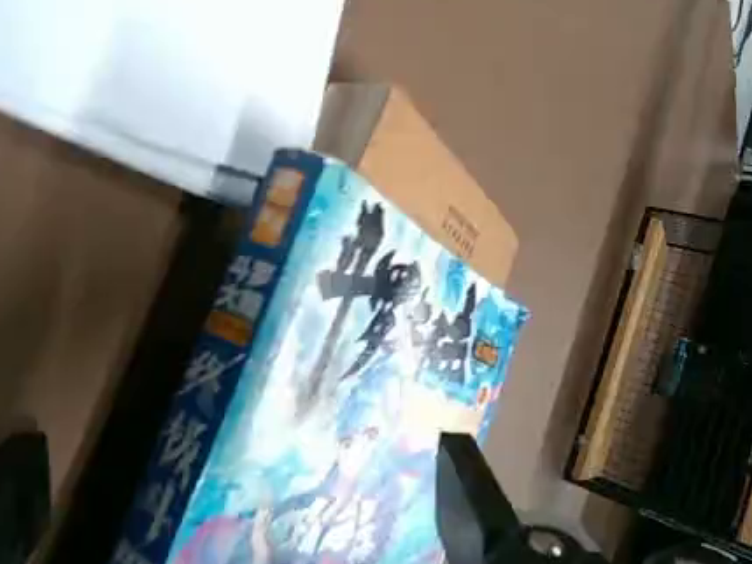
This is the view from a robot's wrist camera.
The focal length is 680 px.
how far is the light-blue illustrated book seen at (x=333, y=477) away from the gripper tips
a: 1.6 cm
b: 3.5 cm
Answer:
b
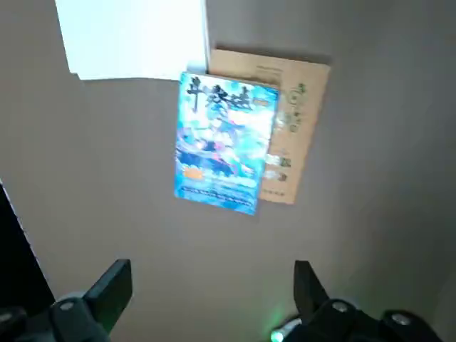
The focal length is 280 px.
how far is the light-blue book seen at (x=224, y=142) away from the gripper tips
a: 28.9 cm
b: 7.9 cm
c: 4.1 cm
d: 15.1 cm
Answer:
a
